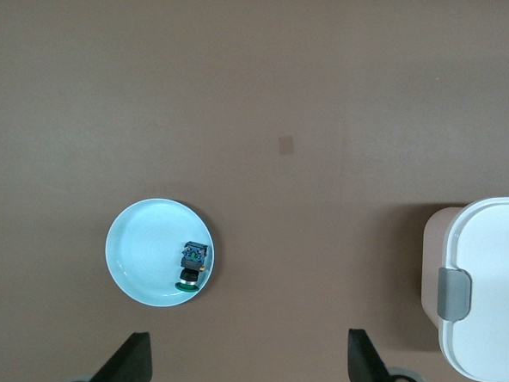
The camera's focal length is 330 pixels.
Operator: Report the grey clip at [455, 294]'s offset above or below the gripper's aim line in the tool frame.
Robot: 6.3 centimeters down
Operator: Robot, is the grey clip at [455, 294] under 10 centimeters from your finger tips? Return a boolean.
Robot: False
